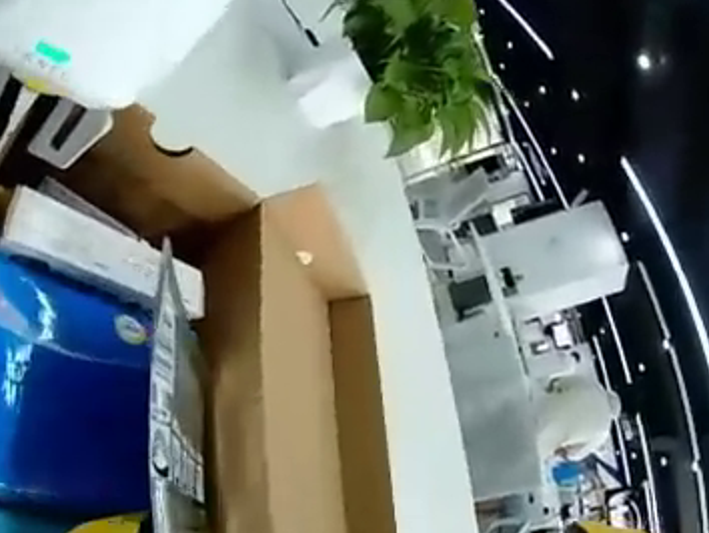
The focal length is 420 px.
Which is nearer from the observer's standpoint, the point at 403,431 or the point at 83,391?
the point at 83,391

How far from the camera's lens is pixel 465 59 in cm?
58.2

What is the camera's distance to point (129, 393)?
15.5cm

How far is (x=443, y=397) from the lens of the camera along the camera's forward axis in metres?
0.82

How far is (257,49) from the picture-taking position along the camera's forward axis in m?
0.59

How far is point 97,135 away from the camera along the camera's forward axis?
0.15 m

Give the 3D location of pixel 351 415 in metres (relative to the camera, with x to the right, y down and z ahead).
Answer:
(-0.002, 0.119, 0.324)

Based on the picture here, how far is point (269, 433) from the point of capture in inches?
7.33

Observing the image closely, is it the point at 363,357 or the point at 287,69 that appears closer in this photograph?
the point at 363,357

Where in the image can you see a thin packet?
(181, 509)

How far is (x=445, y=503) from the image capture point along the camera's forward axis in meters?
0.63

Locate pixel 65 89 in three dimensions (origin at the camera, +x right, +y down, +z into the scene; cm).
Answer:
(-7.1, -4.8, 8.2)

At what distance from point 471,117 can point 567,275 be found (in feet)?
15.18

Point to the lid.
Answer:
(297, 449)

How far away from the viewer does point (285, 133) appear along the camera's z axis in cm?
57.2

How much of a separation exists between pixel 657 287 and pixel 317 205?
16.665ft

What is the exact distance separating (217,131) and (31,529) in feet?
1.31

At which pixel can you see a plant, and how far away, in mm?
(427, 49), 573 mm

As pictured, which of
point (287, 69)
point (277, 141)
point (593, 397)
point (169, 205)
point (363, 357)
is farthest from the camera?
point (593, 397)

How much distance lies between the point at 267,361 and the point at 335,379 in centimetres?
14.3
